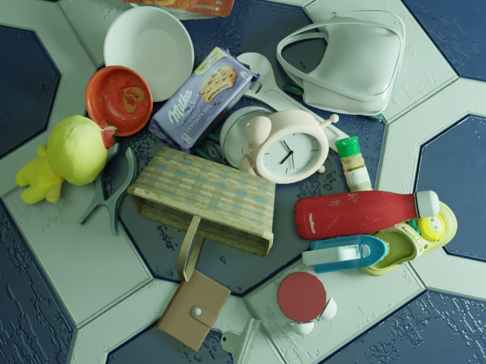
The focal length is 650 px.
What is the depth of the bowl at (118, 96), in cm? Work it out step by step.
Edges: (118, 65), (118, 137)
True span ≈ 13.0 cm
Apparent span = 137 - 65 = 72 px
Distance from the camera = focal length * true span / apparent span = 650 * 13.0 / 72 = 117.4 cm
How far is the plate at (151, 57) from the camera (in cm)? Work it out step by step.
Edges: (113, 21), (188, 77)
True span ≈ 17.3 cm
Apparent span = sqrt((188 - 113)^2 + (77 - 21)^2) = 94 px
Distance from the camera = focal length * true span / apparent span = 650 * 17.3 / 94 = 119.6 cm
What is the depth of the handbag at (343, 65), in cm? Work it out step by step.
Edges: (276, 57), (403, 57)
True span ≈ 23.2 cm
Apparent span = 403 - 276 = 127 px
Distance from the camera = focal length * true span / apparent span = 650 * 23.2 / 127 = 118.7 cm
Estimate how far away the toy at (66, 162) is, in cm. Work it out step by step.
Edges: (95, 121), (27, 204)
True span ≈ 18.9 cm
Apparent span = sqrt((95 - 27)^2 + (204 - 121)^2) = 107 px
Distance from the camera = focal length * true span / apparent span = 650 * 18.9 / 107 = 114.8 cm
